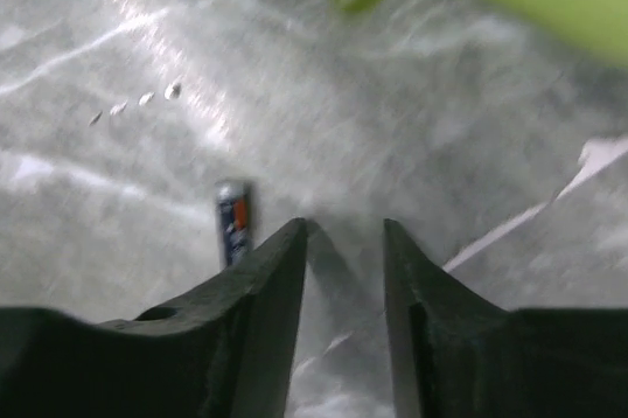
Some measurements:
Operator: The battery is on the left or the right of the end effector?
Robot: left
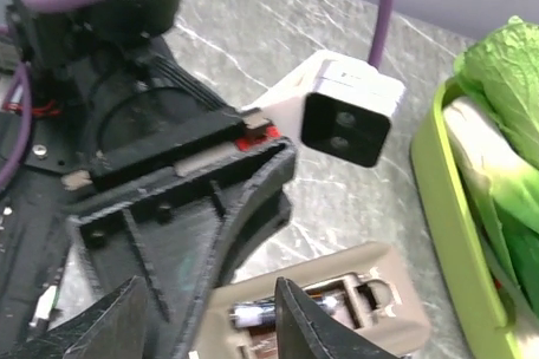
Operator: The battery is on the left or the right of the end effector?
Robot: right
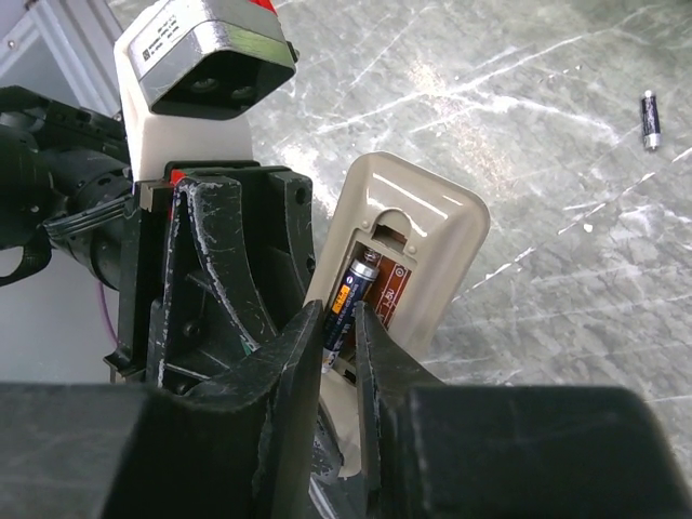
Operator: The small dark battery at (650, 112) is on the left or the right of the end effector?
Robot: right
